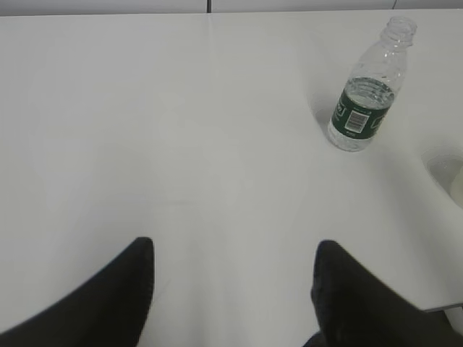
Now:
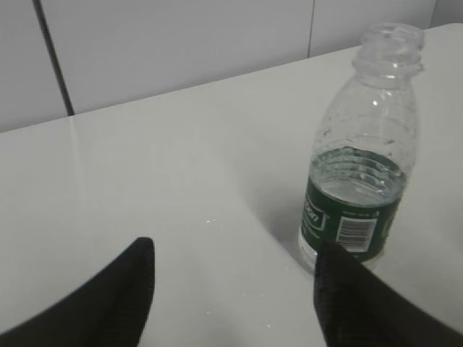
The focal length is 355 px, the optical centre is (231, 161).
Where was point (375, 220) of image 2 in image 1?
[368, 116]
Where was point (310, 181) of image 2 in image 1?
[344, 90]
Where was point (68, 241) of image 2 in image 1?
[207, 91]
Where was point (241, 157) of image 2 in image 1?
[313, 70]
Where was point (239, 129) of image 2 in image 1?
[319, 51]
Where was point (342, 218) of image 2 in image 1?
[352, 111]
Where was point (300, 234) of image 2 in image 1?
[331, 119]
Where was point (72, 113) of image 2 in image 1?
[210, 11]
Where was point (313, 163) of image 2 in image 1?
[349, 82]
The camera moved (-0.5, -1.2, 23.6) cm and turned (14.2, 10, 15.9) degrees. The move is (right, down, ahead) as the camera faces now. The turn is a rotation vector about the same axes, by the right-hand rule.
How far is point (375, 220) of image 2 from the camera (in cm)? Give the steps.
In image 1: (368, 116)
Lens distortion: small
Without the rotation = (368, 116) rotated by (-14.2, -10, -15.9) degrees = (296, 178)
Shift in x = 296 - 375 = -79 px
Pixels from centre = 296 - 231 = 65 px
Depth = (focal length * move right - pixels from centre * move ahead) / shift = (355 * (-0.5) - 65 * 23.6) / (-79) = (-177.5 - 1534) / (-79) = -1711.5 / (-79) = 21.7 cm
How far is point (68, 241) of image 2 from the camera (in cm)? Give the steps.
In image 1: (207, 91)
Lens distortion: small
Without the rotation = (207, 91) rotated by (-14.2, -10, -15.9) degrees = (138, 196)
Shift in x = 138 - 68 = 70 px
Pixels from centre = 138 - 231 = -93 px
Depth = (focal length * move right - pixels from centre * move ahead) / shift = (355 * (-0.5) - (-93) * 23.6) / 70 = (-177.5 - (-2194.8)) / 70 = 2017.3 / 70 = 28.8 cm
